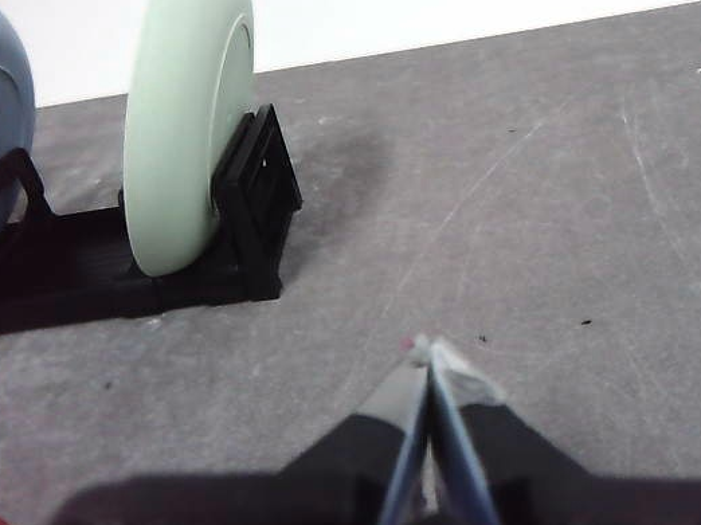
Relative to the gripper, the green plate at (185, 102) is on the left.
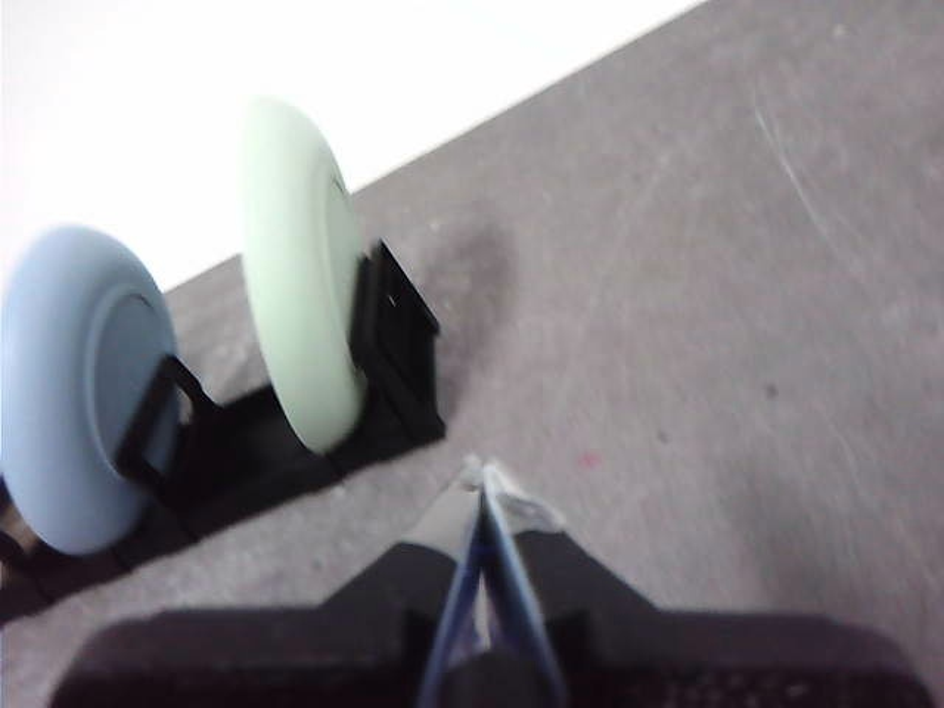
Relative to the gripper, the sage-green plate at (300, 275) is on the left.
